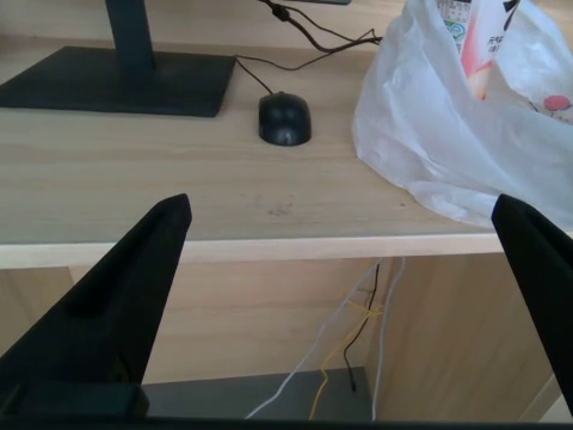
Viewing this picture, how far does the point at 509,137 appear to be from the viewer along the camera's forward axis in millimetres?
244

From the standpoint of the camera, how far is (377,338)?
3.318 ft

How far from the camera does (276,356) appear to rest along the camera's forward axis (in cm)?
112.5

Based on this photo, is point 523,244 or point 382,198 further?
point 382,198

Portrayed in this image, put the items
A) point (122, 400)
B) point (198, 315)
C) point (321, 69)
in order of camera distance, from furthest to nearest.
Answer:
point (198, 315), point (321, 69), point (122, 400)

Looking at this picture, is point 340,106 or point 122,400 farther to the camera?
point 340,106

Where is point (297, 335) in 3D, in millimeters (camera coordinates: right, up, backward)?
(34, -333, -1071)

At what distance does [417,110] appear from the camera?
11.43 inches

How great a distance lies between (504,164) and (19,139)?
39.2 cm

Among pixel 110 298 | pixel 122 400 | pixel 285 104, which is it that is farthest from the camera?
pixel 285 104

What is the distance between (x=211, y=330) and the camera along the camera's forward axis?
1033mm

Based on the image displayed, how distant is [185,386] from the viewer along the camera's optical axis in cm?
114.7

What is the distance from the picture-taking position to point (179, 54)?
21.22 inches

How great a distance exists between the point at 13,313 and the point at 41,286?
0.08 metres

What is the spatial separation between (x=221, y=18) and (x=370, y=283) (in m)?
0.65

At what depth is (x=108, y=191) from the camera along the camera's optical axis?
0.29 meters

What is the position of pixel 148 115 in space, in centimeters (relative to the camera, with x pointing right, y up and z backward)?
(-13.9, 10.1, -40.8)

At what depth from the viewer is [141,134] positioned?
14.66 inches

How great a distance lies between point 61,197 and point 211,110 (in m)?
0.18

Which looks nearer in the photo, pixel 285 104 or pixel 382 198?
pixel 382 198

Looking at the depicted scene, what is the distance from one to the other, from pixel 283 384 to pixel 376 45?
0.94m

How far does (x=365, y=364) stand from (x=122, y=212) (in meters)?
1.01

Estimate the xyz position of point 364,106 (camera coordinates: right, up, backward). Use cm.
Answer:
(7.0, 9.5, -33.9)
